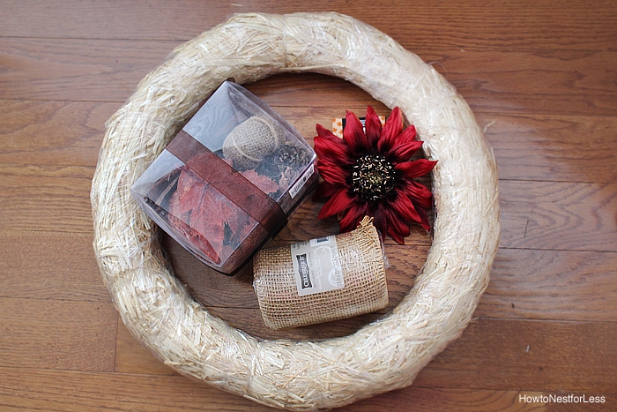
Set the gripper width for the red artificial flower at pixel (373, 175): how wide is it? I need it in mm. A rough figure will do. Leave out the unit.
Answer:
132
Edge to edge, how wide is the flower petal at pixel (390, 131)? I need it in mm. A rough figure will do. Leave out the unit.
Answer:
17
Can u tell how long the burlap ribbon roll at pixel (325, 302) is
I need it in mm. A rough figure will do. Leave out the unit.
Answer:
136
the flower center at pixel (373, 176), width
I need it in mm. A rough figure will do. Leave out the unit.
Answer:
48
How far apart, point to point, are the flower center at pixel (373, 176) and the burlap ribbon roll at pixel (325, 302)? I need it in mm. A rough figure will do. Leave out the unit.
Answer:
141
